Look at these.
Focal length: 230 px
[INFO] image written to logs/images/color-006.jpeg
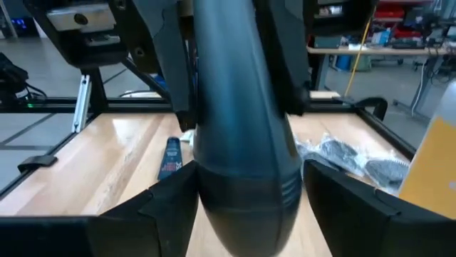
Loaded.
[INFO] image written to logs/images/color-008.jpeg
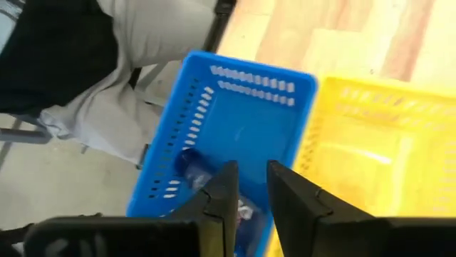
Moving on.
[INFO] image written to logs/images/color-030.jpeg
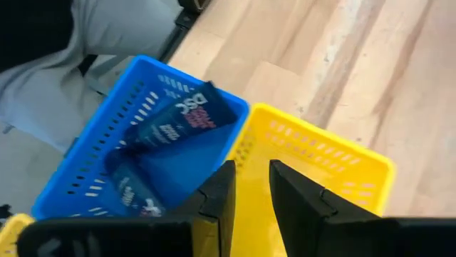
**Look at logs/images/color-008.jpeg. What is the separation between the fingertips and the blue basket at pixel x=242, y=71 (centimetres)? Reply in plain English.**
The separation between the fingertips and the blue basket at pixel x=242, y=71 measures 10 centimeters.

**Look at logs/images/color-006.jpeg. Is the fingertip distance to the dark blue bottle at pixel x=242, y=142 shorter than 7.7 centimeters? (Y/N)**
Y

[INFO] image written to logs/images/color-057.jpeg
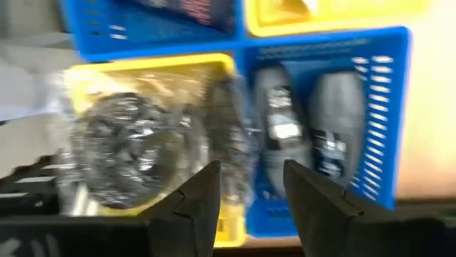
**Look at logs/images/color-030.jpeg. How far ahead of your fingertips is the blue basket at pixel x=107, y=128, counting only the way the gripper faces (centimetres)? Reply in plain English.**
The blue basket at pixel x=107, y=128 lies ahead of the gripper tips, along the gripper axis, by 9 centimeters.

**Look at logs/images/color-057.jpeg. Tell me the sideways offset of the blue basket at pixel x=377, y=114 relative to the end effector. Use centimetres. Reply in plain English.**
To line the gripper up with the blue basket at pixel x=377, y=114, it needs to move 10 centimeters to the right.

